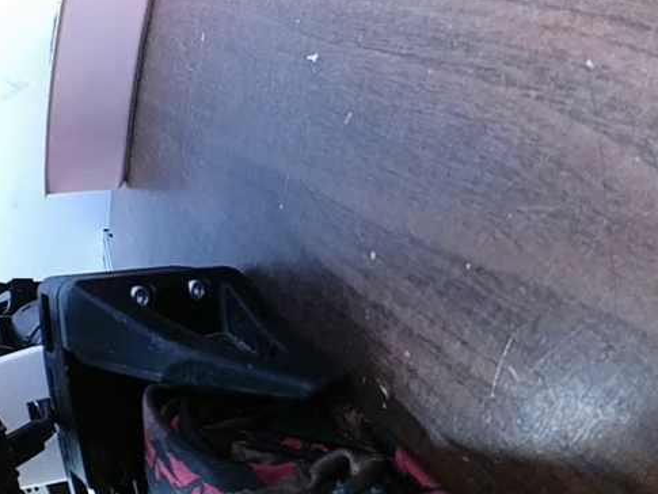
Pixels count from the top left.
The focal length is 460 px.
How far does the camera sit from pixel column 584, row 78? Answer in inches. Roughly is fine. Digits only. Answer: 2
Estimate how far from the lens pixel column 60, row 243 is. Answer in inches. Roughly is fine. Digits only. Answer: 24
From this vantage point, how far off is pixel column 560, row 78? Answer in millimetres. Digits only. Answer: 60
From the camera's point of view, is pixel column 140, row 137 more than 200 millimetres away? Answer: Yes.
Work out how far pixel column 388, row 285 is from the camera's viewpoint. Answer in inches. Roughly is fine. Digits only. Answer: 4
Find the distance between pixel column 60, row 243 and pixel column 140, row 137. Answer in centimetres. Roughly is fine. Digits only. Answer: 37
